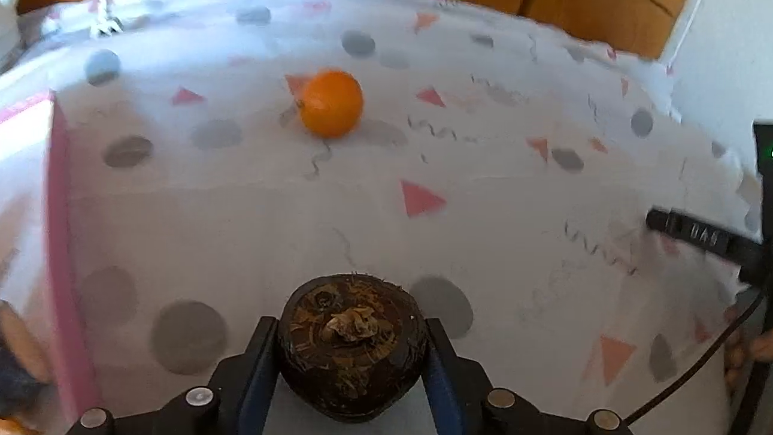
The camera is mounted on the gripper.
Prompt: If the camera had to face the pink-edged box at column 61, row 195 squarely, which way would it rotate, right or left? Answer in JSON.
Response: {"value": "left"}

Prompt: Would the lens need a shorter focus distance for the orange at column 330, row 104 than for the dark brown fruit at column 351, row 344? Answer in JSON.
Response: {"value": "no"}

